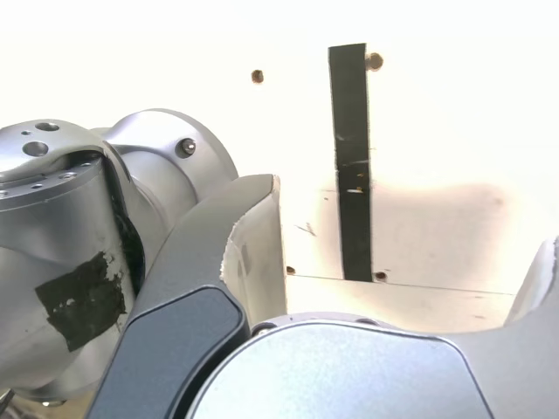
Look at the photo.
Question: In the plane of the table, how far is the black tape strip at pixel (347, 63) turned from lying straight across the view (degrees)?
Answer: about 82°

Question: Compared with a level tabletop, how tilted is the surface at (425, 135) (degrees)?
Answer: about 0°

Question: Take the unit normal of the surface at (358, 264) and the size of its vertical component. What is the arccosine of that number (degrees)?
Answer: about 0°

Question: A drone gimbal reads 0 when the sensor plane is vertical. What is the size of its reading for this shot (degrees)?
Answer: about 58°

